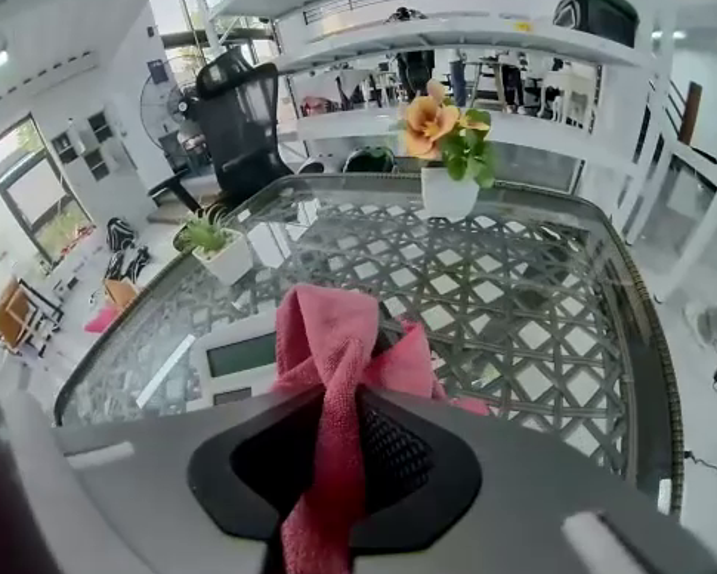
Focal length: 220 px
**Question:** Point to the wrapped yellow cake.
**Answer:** No wrapped yellow cake in this image.

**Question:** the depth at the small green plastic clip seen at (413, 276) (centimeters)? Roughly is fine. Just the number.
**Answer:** No small green plastic clip visible.

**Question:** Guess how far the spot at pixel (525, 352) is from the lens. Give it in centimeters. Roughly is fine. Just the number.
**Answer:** 15

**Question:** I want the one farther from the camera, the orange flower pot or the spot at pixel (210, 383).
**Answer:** orange flower pot

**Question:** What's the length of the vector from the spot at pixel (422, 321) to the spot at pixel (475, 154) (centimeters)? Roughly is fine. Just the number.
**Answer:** 16

